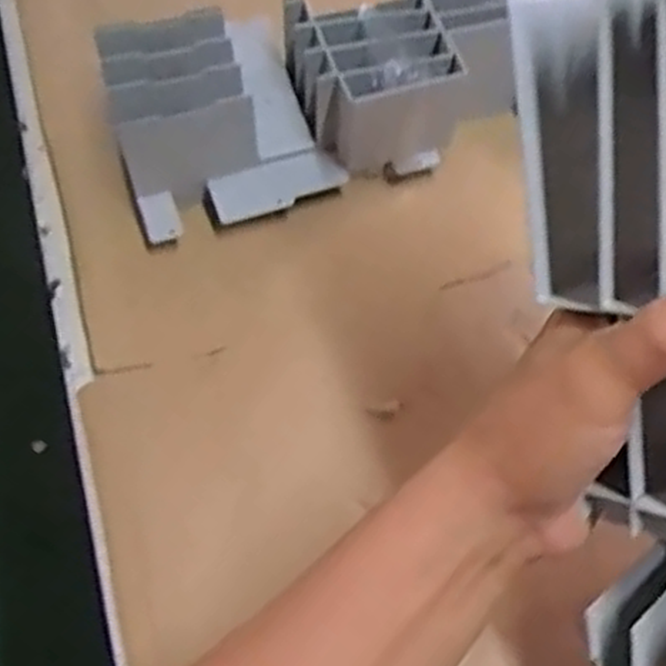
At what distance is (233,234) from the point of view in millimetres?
586

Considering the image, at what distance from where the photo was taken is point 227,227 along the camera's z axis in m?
0.584

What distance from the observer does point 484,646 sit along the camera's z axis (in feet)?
1.453

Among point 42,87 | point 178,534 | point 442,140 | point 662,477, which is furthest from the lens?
point 42,87

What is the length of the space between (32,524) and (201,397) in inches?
35.82

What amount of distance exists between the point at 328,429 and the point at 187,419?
0.261 feet

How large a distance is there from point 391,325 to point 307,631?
24.2cm

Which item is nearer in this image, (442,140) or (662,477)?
(662,477)

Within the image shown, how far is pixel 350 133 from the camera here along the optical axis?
0.566 metres

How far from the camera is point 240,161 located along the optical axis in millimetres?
584

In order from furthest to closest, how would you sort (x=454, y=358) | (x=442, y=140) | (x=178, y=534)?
1. (x=442, y=140)
2. (x=454, y=358)
3. (x=178, y=534)

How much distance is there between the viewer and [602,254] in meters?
0.314

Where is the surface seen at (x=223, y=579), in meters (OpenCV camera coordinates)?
(-0.054, 0.123, 0.465)

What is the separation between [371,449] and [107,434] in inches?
5.75

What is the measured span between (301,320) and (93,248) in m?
0.141

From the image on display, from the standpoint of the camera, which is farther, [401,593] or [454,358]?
[454,358]

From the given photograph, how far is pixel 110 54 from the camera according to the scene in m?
0.546

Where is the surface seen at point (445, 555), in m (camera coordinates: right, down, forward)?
(0.042, 0.082, 0.339)

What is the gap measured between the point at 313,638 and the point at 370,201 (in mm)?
328

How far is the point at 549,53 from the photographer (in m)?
0.326

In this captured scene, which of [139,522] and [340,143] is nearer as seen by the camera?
[139,522]

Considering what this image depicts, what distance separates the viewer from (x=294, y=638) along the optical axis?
34.4 centimetres

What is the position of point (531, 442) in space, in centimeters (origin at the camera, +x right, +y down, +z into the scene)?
(7.1, 3.9, 32.1)
